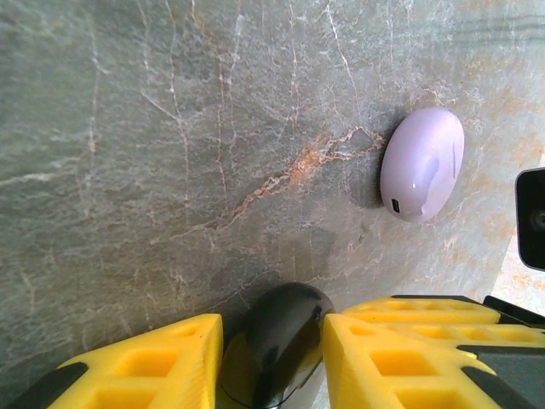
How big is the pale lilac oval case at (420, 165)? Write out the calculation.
True size ≈ 4.7 cm
Edge pixels: (407, 220), (436, 107)
Size in the image = √((436 - 407)² + (220 - 107)²) = 117 px
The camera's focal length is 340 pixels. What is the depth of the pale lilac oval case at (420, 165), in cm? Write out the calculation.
Depth = focal length × true size / size in the image = 340 × 4.7 / 117 = 13.7 cm
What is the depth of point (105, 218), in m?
0.066
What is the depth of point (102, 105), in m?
0.060
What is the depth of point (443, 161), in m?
0.135
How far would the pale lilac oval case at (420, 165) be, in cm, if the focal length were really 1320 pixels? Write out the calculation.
Depth = focal length × true size / size in the image = 1320 × 4.7 / 117 = 53.0 cm
